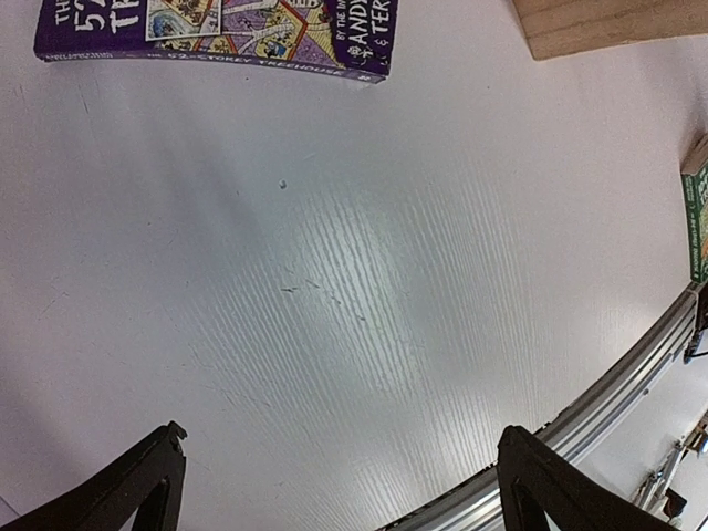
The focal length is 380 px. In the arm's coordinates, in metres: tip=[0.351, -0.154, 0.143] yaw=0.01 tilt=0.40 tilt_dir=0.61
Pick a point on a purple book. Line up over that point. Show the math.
Purple book: at (211, 33)
Spot straight below the gripper: (267, 300)
Gap right in the picture ≈ -0.030 m
Gap up in the picture ≈ 0.147 m
Picture right, in the arm's axes = (cos(yaw), sin(yaw)) = (cos(0.01), sin(0.01)) = (1.000, 0.010)
Picture up, in the arm's axes = (-sin(yaw), cos(yaw)) = (-0.010, 1.000)
Move = gap right × picture right + gap up × picture up = -0.030 × (1.000, 0.010) + 0.147 × (-0.010, 1.000) = (-0.031, 0.147) m
Target = tip + move = (0.351, -0.154) + (-0.031, 0.147) = (0.320, -0.007) m
Length of the move = √((-0.031)² + 0.147²) = 0.150 m
Lined up already (within 0.02 m)? 0.150 ≥ 0.02, so no
